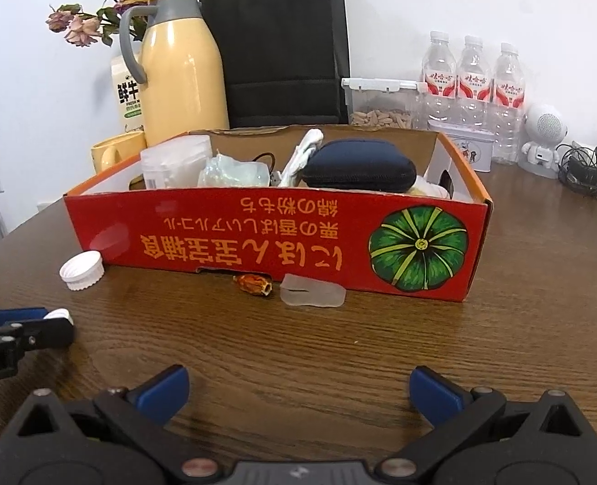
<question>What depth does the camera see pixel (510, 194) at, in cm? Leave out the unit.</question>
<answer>38.7</answer>
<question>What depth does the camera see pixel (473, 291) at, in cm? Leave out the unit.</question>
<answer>21.3</answer>
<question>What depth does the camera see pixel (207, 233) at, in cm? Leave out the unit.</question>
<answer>22.4</answer>
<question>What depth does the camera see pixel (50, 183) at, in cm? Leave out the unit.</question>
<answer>99.8</answer>
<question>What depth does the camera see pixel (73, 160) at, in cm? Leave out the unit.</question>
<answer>91.2</answer>
